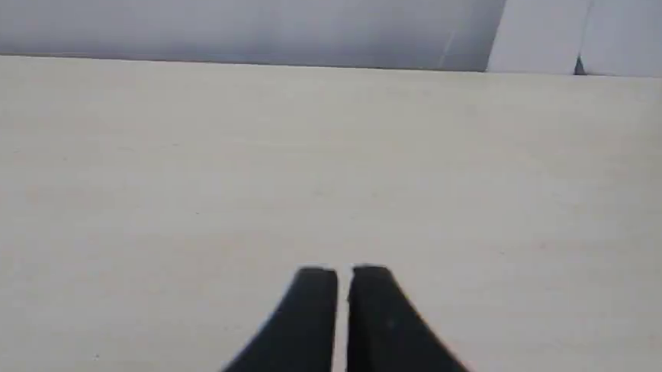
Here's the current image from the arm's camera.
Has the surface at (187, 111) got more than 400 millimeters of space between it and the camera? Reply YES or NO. YES
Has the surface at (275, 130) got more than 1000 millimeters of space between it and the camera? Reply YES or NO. NO
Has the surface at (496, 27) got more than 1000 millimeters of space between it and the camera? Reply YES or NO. NO
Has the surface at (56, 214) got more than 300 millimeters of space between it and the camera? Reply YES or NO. YES
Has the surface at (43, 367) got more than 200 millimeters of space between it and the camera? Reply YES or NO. YES
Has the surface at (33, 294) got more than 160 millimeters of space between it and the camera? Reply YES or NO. YES
